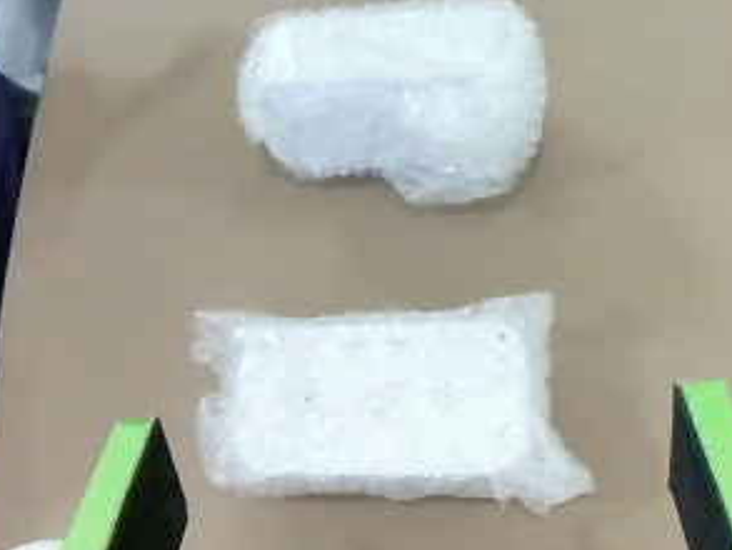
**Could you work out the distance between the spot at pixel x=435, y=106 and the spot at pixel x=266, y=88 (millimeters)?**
approx 87 millimeters

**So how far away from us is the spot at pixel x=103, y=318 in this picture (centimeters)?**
51.4 centimeters from the camera.

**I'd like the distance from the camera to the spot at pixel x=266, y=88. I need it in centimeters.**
The camera is 44.1 centimeters from the spot at pixel x=266, y=88.

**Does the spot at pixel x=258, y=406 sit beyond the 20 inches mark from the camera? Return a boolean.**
False

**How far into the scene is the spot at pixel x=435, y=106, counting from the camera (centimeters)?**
The depth is 41.8 centimeters.

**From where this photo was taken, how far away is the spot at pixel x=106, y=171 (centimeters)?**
Looks like 54.7 centimeters.

